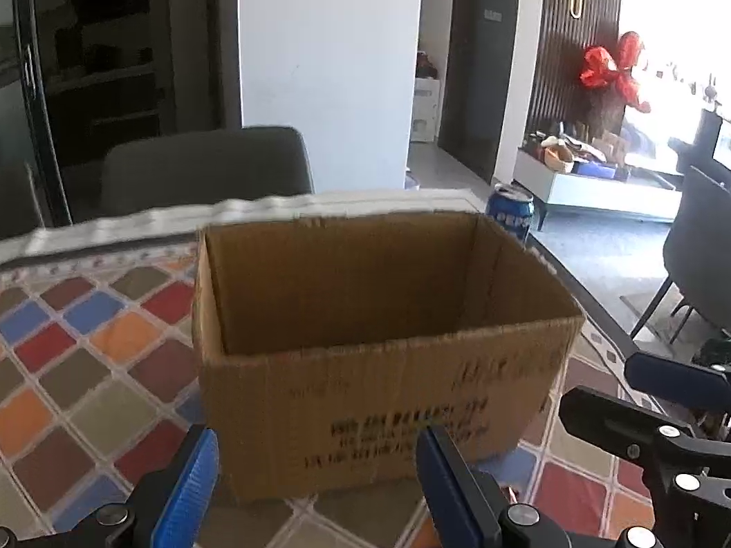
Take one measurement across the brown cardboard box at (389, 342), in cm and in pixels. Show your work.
Physical size: about 19.7 cm
Edges: (378, 216), (401, 476)
Apparent size = sqrt((401 - 378)^2 + (476 - 216)^2) = 261 px
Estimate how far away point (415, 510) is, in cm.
29.2
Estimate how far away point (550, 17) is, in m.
1.710
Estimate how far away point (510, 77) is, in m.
2.223
